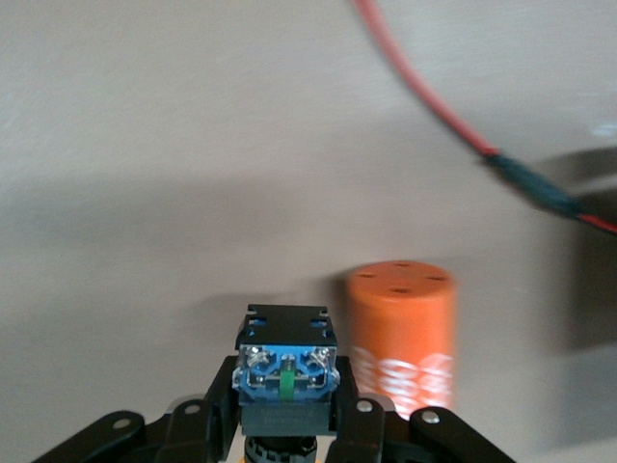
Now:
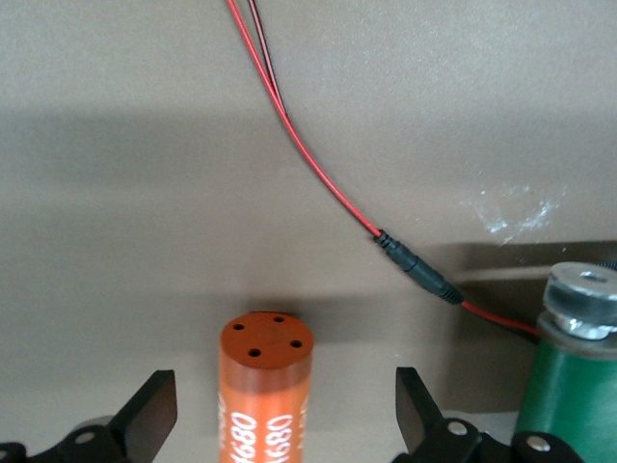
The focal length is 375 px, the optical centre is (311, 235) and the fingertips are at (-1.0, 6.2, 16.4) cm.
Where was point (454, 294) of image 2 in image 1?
[569, 205]
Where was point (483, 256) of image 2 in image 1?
[594, 162]
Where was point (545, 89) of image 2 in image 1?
out of view
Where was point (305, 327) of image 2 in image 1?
[435, 266]
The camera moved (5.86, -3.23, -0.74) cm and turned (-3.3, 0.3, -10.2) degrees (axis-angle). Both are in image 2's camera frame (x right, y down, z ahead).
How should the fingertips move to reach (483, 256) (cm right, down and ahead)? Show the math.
Same point in image 1: (594, 162)
Lens distortion: small
With the camera's turn undone = (594, 162) rotated by (3.3, -0.3, 10.2) degrees = (604, 191)
Disparity in x = 604 − 483 = 121 px
Pixels from centre = 604 − 311 = 293 px
Depth = (focal length × move right − pixels from centre × move ahead) / disparity = (375 × 5.86 − 293 × (-0.74)) / 121 = (2197.5 − (-216.82)) / 121 = 2414.32 / 121 = 20.0 cm
Right of the camera = (x − centre x) × depth / focal length = (483 − 311) × 20.0 / 375 = 9.2 cm
Down from the camera = (y − centre y) × depth / focal length = (256 − 235) × 20.0 / 375 = 1.1 cm
Offset = (right, down, depth) − fingertips = (9.2, 1.1, 20.0) − (-1.0, 6.2, 16.4) = (10.2, -5.1, 3.6) cm
If I closed now, would that point be between the fingertips? no
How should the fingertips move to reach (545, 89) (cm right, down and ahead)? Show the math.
Same point in image 1: out of view, so can't triangulate
Depth by eye ≈ 16.8 cm
Right of the camera ≈ 10.6 cm
Down from the camera ≈ -6.7 cm
Offset = (right, down, depth) − fingertips = (10.6, -6.7, 16.8) − (-1.0, 6.2, 16.4) = (11.6, -12.9, 0.4) cm
If I closed now, would that point be between the fingertips? no
